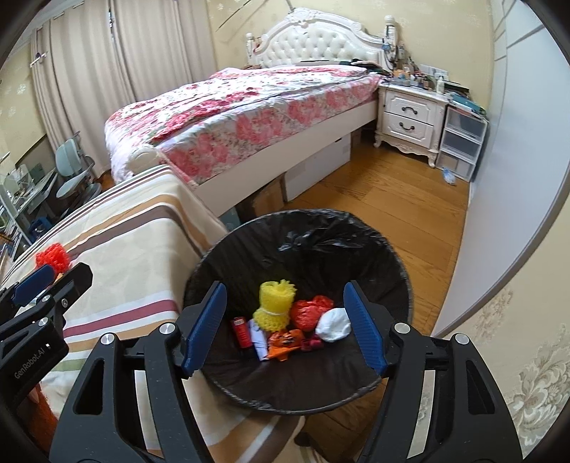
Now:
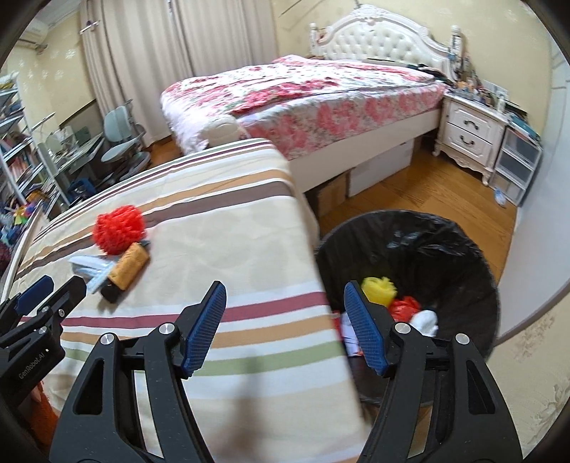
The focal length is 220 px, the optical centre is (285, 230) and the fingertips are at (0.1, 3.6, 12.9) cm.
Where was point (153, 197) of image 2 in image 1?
[79, 233]
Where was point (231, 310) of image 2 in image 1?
[110, 318]
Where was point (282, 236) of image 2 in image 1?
[150, 255]
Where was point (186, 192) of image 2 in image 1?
[99, 225]
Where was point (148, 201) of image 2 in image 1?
[75, 236]
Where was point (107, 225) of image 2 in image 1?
[42, 262]
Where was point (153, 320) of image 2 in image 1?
[72, 331]
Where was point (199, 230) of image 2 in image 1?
[101, 257]
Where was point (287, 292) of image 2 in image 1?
[144, 302]
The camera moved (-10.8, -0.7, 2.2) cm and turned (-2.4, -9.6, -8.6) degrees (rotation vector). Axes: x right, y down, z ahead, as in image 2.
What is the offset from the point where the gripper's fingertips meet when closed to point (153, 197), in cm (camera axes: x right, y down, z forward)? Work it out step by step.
Match in image 1: (79, 233)
Lens distortion: too large to triangulate
Estimated depth ≈ 28.3 cm
Right of the camera ≈ -19.8 cm
Down from the camera ≈ -4.8 cm
From the fingertips = (right, down, depth) - fingertips = (-19.8, -4.8, 28.3) - (0.1, 3.6, 12.9) = (-19.9, -8.4, 15.4) cm
Between the fingers? no
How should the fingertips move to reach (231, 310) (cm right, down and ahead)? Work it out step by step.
Match in image 1: (110, 318)
Lens distortion: too large to triangulate
Estimated depth ≈ 15.6 cm
Right of the camera ≈ -4.2 cm
Down from the camera ≈ 6.1 cm
From the fingertips = (right, down, depth) - fingertips = (-4.2, 6.1, 15.6) - (0.1, 3.6, 12.9) = (-4.3, 2.5, 2.7) cm
Between the fingers? no
